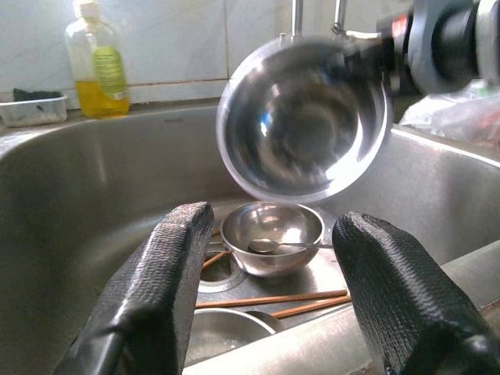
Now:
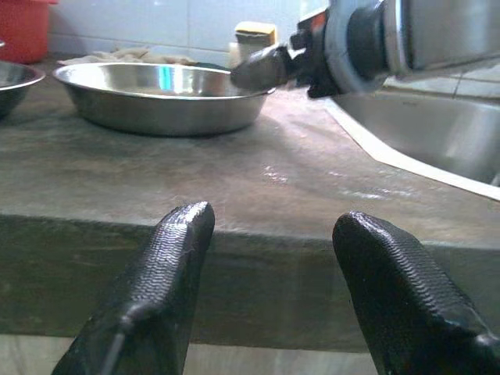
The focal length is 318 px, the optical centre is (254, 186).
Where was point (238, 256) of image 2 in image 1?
out of view
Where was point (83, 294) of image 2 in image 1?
out of view
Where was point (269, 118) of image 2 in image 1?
out of view
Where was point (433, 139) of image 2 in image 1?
[214, 153]
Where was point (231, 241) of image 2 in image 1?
out of view
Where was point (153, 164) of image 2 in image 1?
out of view
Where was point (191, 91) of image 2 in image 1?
out of view
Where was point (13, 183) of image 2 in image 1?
out of view
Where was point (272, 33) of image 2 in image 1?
out of view
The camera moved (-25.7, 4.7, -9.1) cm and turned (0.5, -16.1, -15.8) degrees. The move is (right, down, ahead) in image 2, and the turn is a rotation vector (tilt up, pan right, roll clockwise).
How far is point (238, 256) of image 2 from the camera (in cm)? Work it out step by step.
In image 1: out of view, so can't triangulate
Depth by eye ≈ 13.9 cm
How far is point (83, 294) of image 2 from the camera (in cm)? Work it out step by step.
In image 1: out of view, so can't triangulate
Depth by eye ≈ 14.8 cm
